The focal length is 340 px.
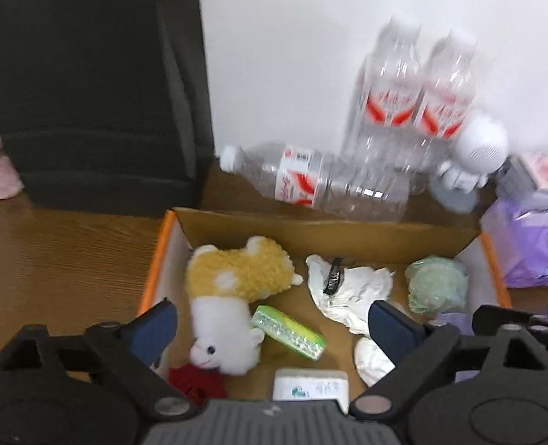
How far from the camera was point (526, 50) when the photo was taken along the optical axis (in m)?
0.30

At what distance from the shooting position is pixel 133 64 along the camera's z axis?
0.806ft

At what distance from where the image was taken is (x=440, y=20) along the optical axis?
0.29 metres

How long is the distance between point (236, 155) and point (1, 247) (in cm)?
34.9

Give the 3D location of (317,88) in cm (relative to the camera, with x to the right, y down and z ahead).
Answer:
(5.2, -16.0, 38.9)

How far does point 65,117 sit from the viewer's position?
0.29m

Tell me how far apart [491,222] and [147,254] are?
0.42 m

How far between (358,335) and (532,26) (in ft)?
1.35

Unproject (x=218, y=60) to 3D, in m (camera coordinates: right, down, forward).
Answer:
(-0.064, -0.187, 0.363)

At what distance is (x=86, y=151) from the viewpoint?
32.7cm

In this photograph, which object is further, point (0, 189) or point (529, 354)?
point (0, 189)

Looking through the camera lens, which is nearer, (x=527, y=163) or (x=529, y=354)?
(x=529, y=354)

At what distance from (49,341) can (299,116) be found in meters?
0.40

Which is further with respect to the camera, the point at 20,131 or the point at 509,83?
the point at 509,83

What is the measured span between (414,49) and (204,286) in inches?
12.23

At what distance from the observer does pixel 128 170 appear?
0.34 meters

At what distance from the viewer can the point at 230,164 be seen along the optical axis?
40.5 centimetres

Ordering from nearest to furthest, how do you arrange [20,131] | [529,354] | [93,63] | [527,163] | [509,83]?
[529,354], [93,63], [20,131], [509,83], [527,163]

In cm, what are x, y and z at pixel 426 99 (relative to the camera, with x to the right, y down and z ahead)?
(16.6, -13.4, 33.1)

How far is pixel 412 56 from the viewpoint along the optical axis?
1.005 feet

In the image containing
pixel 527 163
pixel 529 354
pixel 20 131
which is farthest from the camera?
pixel 527 163

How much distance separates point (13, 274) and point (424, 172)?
1.805ft

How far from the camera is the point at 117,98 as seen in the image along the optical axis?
274 millimetres
